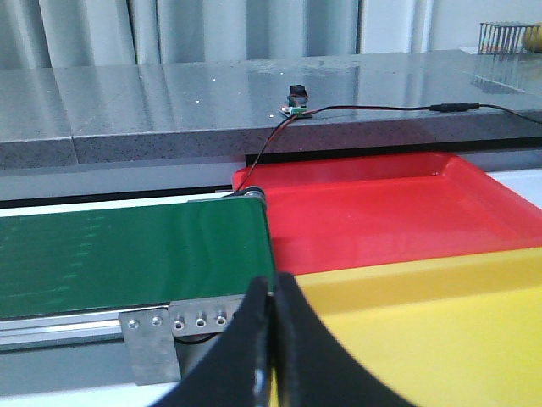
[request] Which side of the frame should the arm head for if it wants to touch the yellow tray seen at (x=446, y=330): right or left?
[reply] right
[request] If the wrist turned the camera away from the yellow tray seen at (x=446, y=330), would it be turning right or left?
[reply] left
